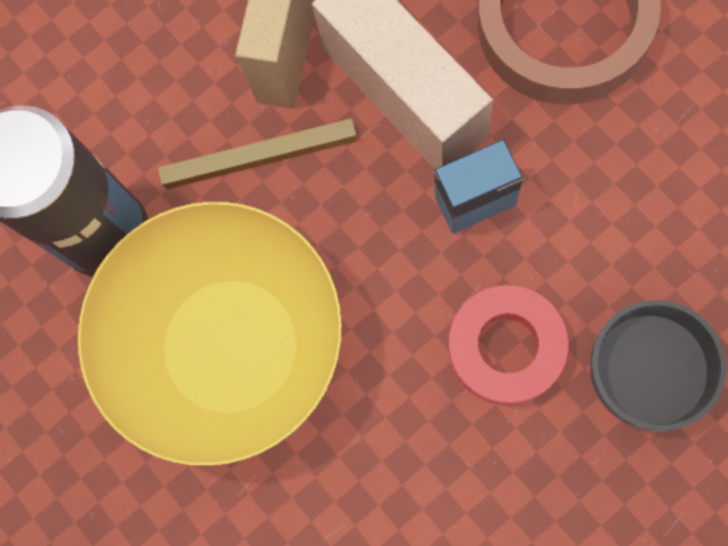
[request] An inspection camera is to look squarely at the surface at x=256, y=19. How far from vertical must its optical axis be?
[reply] 0°
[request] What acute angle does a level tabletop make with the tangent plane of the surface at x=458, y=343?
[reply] 0°
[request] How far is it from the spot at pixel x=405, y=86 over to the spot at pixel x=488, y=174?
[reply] 0.062 m
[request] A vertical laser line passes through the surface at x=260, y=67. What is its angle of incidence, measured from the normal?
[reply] 90°
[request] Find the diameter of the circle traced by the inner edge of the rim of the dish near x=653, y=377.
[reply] 0.062 m
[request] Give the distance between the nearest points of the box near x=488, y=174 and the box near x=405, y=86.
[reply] 0.009 m
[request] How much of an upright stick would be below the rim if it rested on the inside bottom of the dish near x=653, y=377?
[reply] 0.022 m
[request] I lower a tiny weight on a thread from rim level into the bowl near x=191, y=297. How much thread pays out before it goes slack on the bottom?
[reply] 0.053 m
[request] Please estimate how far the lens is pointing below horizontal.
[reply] 77°
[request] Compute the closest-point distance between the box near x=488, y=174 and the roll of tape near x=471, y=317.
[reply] 0.039 m
